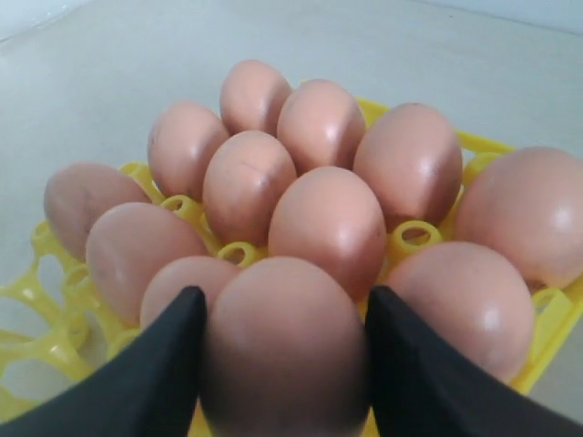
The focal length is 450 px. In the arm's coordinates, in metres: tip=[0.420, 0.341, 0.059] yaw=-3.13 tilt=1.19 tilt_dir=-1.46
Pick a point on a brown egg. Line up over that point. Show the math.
Brown egg: at (284, 346)
Going straight down, the gripper lands at: (288, 319)
Error right in the picture ≈ 0.005 m
Error up in the picture ≈ -0.019 m
Picture right, in the arm's axes = (cos(yaw), sin(yaw)) = (cos(-3.13), sin(-3.13)) = (-1.000, -0.012)
Picture up, in the arm's axes = (-sin(yaw), cos(yaw)) = (0.012, -1.000)
Move = error right × picture right + error up × picture up = 0.005 × (-1.000, -0.012) + (-0.019) × (0.012, -1.000) = (-0.005, 0.019) m
New position = tip + move = (0.420, 0.341) + (-0.005, 0.019) = (0.415, 0.360) m
Distance to move = √((-0.005)² + 0.019²) = 0.01965 m
Already lined up (within 0.02 m)? 0.01965 < 0.02, so yes
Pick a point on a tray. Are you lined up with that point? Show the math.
Tray: at (414, 238)
Going straight down, the gripper lands at: (288, 319)
Error right in the picture ≈ 0.042 m
Error up in the picture ≈ 0.048 m
Picture right, in the arm's axes = (cos(yaw), sin(yaw)) = (cos(-3.13), sin(-3.13)) = (-1.000, -0.012)
Picture up, in the arm's axes = (-sin(yaw), cos(yaw)) = (0.012, -1.000)
Move = error right × picture right + error up × picture up = 0.042 × (-1.000, -0.012) + 0.048 × (0.012, -1.000) = (-0.041, -0.049) m
New position = tip + move = (0.420, 0.341) + (-0.041, -0.049) = (0.379, 0.292) m
Distance to move = √((-0.041)² + (-0.049)²) = 0.064 m
Lined up (within 0.02 m)? 0.064 ≥ 0.02, so no
